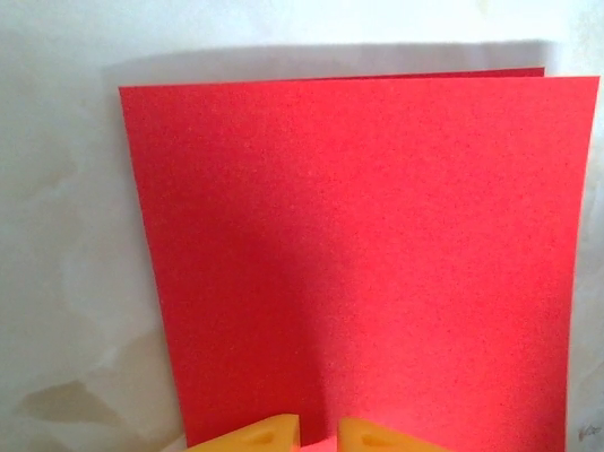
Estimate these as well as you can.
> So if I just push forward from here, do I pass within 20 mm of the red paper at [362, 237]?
no
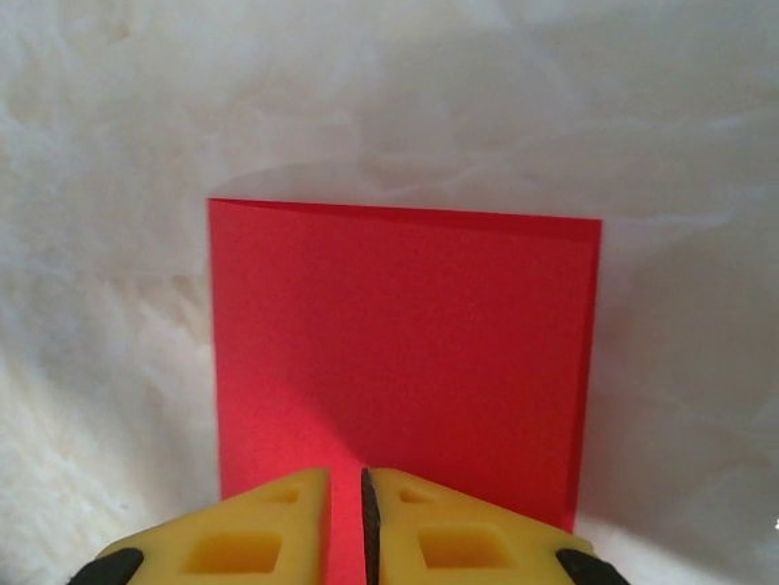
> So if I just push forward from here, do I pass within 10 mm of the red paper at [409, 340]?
no
